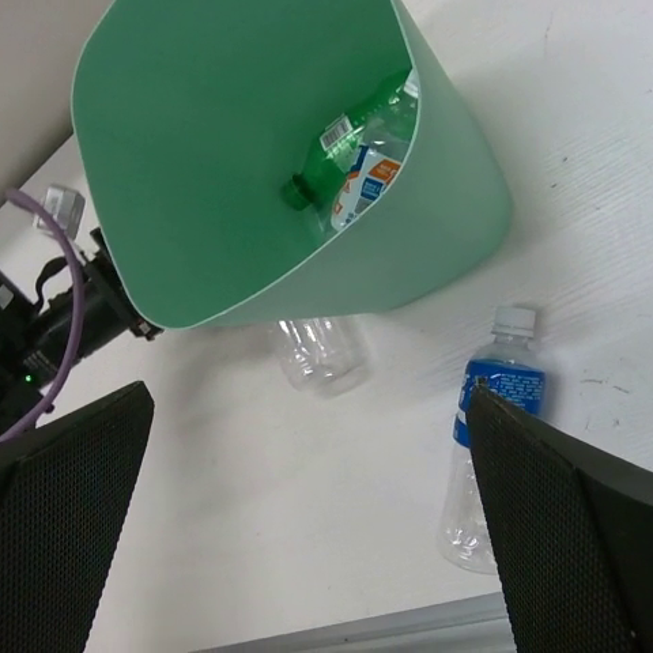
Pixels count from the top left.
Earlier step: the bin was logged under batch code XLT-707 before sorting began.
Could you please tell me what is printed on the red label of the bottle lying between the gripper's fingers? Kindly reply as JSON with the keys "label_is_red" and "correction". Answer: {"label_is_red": false, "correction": "The label on that bottle is blue, not red."}
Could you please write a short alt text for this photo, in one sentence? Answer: A robot gripper reaches toward a plastic bottle on a white surface beside a bin holding other bottles.
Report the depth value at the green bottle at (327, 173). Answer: roughly 19.0 in
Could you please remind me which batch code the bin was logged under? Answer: Batch code XLT-707.
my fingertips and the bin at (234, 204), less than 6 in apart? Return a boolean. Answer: false
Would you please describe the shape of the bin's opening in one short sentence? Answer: The bin's opening is roughly square with rounded corners.
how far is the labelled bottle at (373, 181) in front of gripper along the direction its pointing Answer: roughly 10.5 in
